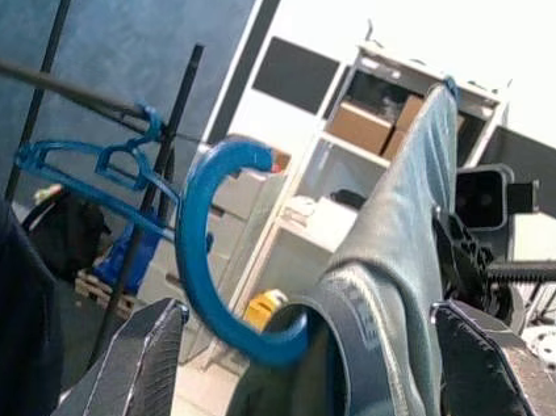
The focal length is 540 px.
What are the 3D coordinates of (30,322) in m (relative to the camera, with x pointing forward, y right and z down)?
(0.579, -0.270, 0.125)

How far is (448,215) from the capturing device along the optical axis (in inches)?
11.00

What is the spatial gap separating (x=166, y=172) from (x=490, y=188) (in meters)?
0.62

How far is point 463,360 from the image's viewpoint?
9.4 cm

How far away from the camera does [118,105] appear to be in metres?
0.69

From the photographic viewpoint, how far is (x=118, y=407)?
7.2cm

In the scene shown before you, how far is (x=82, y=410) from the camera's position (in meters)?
0.07

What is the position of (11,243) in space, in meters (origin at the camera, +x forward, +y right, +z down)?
(0.541, -0.270, 0.036)

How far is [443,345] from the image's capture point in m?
0.10

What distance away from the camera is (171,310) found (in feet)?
0.32

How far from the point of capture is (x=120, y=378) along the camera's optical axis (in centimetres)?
7.7

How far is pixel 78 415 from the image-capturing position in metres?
0.07

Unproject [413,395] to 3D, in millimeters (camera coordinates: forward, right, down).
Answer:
(151, 39, 53)
